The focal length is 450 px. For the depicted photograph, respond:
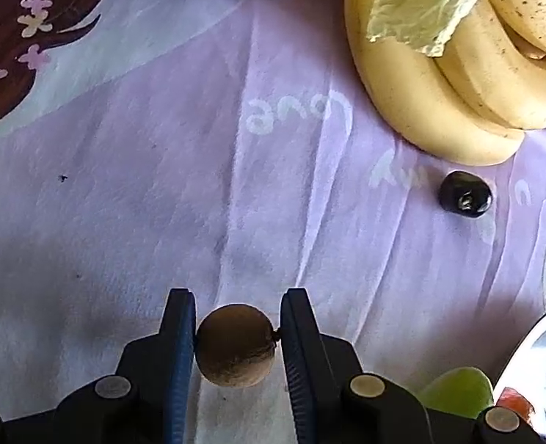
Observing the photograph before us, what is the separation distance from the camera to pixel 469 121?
0.206m

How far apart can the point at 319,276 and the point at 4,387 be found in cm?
12.1

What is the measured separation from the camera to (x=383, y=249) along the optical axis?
195mm

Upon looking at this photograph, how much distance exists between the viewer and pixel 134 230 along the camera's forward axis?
0.466 ft

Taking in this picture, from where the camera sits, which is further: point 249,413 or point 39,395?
point 249,413

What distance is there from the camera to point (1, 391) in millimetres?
114

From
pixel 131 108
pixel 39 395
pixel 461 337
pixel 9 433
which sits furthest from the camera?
pixel 461 337

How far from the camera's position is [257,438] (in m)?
0.155

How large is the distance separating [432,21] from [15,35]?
13.7 centimetres

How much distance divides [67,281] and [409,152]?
0.165 meters

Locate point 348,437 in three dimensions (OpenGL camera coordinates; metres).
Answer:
(0.014, -0.038, -0.073)

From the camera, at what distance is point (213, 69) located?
6.37 inches

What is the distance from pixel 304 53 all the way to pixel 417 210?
0.091 m

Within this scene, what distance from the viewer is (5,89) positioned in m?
0.125

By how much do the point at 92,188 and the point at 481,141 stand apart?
190 mm

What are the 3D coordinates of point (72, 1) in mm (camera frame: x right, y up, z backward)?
(-73, 81, -139)

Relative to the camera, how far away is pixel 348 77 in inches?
7.64

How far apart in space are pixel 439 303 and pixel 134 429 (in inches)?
6.78

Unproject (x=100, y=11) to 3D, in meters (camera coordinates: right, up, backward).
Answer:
(-0.063, 0.077, -0.144)

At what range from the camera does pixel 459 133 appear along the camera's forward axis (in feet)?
0.681

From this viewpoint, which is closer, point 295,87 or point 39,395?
point 39,395

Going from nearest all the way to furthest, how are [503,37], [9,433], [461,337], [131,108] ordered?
1. [9,433]
2. [131,108]
3. [503,37]
4. [461,337]

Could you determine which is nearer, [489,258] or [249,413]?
[249,413]
